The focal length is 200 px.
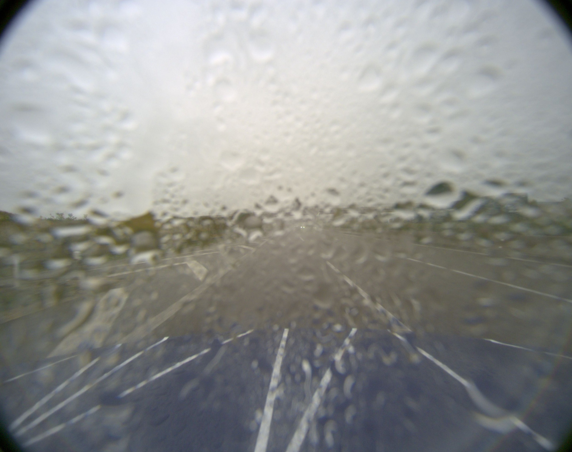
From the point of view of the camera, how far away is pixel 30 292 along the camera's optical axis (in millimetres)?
6309

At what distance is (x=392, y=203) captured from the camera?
69.9 m

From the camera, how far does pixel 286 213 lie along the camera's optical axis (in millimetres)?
71861

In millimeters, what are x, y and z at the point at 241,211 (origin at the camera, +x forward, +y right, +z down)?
(77286, -17660, -6433)

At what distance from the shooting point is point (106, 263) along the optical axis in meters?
14.7

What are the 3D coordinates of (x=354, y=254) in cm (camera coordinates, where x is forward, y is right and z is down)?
(1062, 355, 138)

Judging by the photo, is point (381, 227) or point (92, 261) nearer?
point (92, 261)

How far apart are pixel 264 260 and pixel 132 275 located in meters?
5.36

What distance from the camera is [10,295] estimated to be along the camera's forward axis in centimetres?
596

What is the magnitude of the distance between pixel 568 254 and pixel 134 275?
15965mm

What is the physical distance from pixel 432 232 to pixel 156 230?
55.3m

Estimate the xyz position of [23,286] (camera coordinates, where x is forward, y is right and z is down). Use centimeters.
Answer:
(682, -894, 197)

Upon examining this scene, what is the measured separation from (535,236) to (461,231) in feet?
10.7

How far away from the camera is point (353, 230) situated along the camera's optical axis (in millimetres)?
30799

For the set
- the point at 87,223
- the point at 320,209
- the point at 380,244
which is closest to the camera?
the point at 380,244

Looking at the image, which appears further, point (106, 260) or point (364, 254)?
point (106, 260)

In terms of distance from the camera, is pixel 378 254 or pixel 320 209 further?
pixel 320 209

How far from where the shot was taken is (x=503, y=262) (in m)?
7.63

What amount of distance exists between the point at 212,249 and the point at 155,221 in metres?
59.3

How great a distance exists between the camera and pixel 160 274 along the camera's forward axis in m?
7.86

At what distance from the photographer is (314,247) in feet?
47.6

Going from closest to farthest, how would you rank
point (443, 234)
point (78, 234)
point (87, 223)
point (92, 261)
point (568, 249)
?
1. point (568, 249)
2. point (443, 234)
3. point (92, 261)
4. point (78, 234)
5. point (87, 223)

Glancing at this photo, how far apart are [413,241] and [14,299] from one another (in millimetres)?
20185
